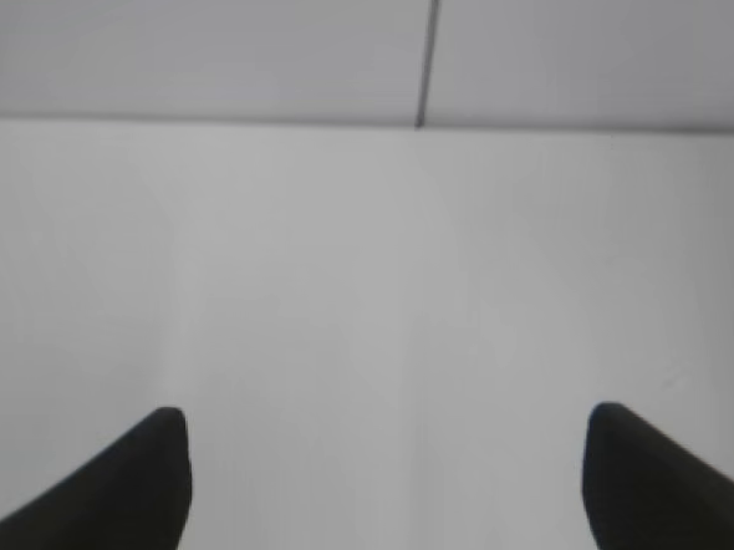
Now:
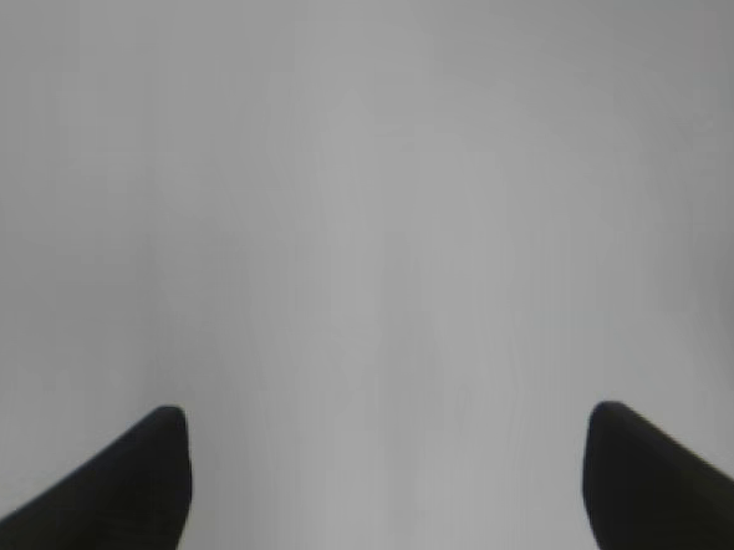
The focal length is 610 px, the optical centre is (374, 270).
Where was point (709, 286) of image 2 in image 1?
out of view
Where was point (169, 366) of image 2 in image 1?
out of view
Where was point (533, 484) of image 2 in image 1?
out of view
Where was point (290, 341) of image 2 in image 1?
out of view
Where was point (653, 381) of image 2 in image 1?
out of view
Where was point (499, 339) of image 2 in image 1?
out of view
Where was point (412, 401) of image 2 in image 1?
out of view
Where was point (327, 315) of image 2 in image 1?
out of view
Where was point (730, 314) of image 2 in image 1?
out of view
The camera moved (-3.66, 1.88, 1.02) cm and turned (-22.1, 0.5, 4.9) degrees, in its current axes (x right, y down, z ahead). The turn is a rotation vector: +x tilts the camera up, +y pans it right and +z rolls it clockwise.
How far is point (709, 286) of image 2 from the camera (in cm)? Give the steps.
Match in image 1: out of view, so can't triangulate
Estimated depth ≈ 31.1 cm
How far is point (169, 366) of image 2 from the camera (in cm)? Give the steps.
Match in image 1: out of view, so can't triangulate
Estimated depth ≈ 29.3 cm
